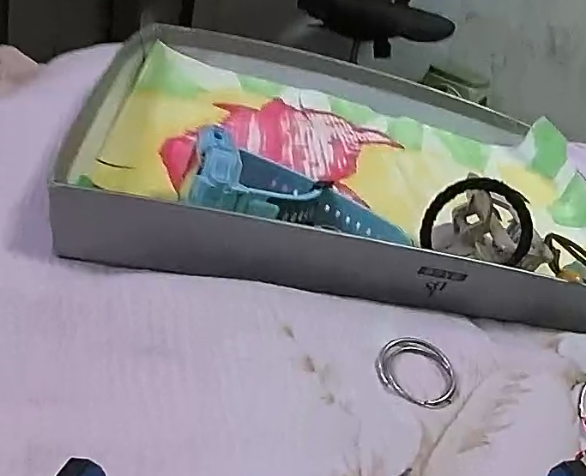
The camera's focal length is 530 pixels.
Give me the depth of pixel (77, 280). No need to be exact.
approximately 18 cm

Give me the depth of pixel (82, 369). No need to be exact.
approximately 15 cm

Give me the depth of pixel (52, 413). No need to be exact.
approximately 13 cm

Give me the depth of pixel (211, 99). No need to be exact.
approximately 36 cm

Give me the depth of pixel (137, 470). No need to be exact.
approximately 12 cm

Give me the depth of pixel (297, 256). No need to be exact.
approximately 21 cm

